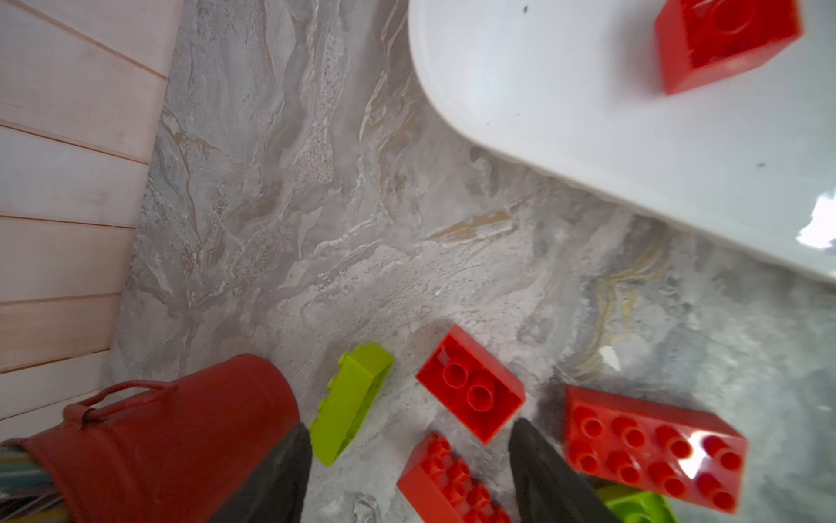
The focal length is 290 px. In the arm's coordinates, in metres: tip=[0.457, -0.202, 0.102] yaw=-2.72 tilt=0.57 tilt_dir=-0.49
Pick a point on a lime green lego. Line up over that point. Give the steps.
Lime green lego: pixel (364, 364)
Going straight down, the gripper lands at: (451, 369)
Error right in the picture ≈ -0.047 m
Error up in the picture ≈ -0.001 m
Picture right, in the arm's axes = (cos(yaw), sin(yaw)) = (cos(-2.72), sin(-2.72)) = (-0.912, -0.409)
Picture up, in the arm's axes = (-sin(yaw), cos(yaw)) = (0.409, -0.912)
Move = error right · picture right + error up · picture up = -0.047 · (-0.912, -0.409) + (-0.001) · (0.409, -0.912) = (0.042, 0.020) m
Target = tip + move = (0.457, -0.202) + (0.042, 0.020) = (0.499, -0.182) m
Length of the move = √(0.042² + 0.020²) = 0.047 m
Lined up already (within 0.02 m)? 0.047 ≥ 0.02, so no
